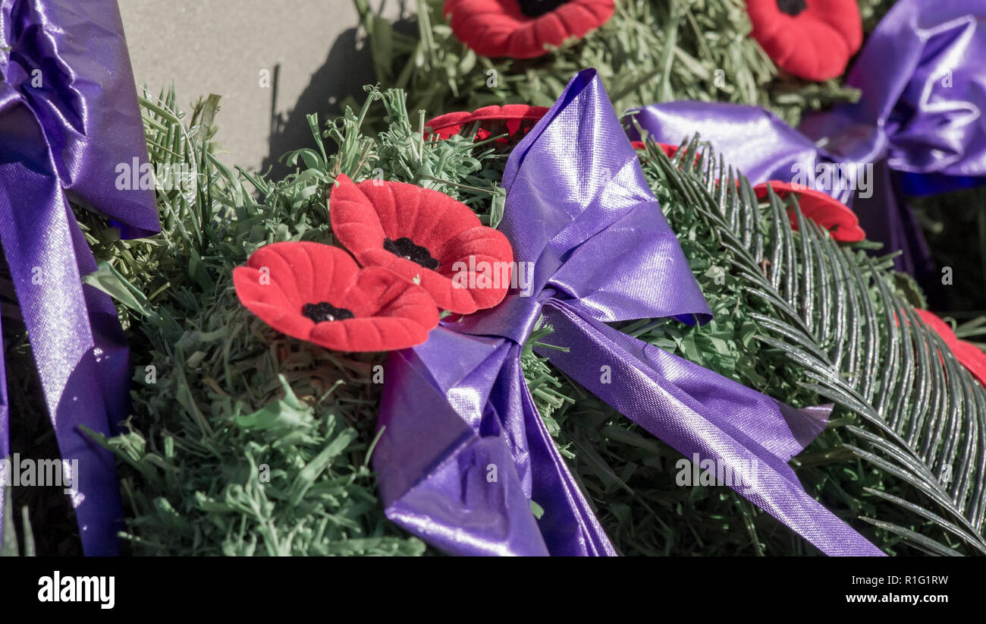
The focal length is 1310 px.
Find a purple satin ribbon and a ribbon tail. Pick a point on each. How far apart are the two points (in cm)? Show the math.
Purple satin ribbon: pixel (579, 288), depth ≈ 30.5 cm
Ribbon tail: pixel (707, 420), depth ≈ 29.6 cm
Difference in the image plane ≈ 4.2 cm
Depth difference = 30.5 − 29.6 = 0.9 cm
Total distance = √(difference in the image plane² + depth difference²) = √(4.2² + 0.9²) = 4.3 cm
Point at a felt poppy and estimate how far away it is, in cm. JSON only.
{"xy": [334, 299], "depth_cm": 27.6}
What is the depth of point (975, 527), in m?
0.322
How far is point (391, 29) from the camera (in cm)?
41.4
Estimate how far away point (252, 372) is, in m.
0.282
